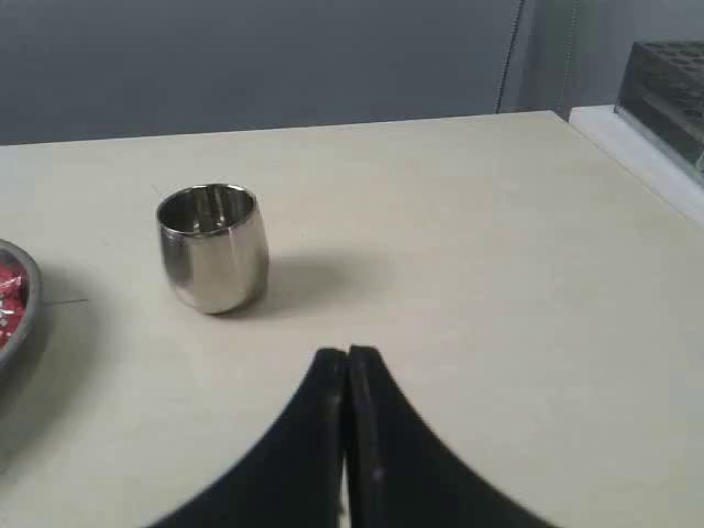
I'd like the distance from the camera to the spot at pixel <524, 174>. I need it in centimetres.

55.9

am i right that the spot at pixel <430, 438> is further from camera than the spot at pixel <596, 205>

No.

At what distance from the camera does the spot at pixel <532, 497> appear, in centimetres?

27.9

Find the distance between the spot at pixel <509, 98> and the camera. I need it in centimetres.

100.8

Compute the depth of the spot at pixel <635, 55> in camera coordinates. I need it in centimetres.

62.0

Camera distance of the spot at pixel <395, 156>, in centimetres?

59.2

